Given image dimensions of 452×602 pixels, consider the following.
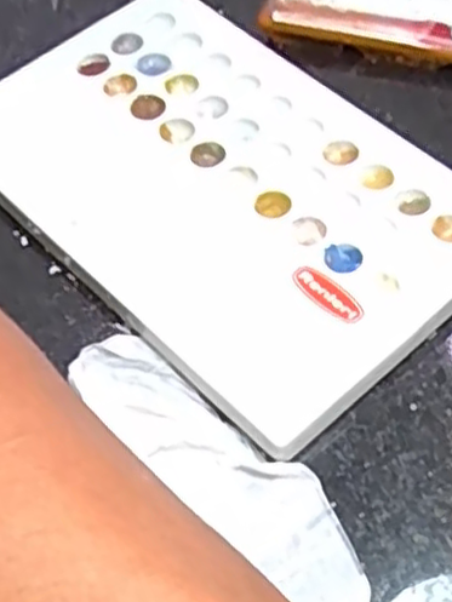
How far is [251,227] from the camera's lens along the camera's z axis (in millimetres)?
227

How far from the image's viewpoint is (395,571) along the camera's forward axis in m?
0.17

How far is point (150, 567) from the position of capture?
11.4cm

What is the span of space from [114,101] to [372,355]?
0.392 feet

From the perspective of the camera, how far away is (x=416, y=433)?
193mm

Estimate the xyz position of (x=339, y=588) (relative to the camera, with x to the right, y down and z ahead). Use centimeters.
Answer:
(2.6, 6.6, 17.3)

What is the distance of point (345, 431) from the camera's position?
0.20 m

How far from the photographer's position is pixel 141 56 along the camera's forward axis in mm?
271

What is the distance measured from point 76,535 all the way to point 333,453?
9.1cm

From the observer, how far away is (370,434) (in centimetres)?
19.4

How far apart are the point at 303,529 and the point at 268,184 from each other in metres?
0.10

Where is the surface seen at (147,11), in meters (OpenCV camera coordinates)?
(-0.024, -0.090, 0.283)

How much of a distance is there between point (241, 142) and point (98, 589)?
16.2 cm

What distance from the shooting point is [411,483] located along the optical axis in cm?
18.5

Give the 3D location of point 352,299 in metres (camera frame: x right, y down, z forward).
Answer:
(0.032, 0.000, 0.206)

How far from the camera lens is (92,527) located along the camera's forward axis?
11.7cm
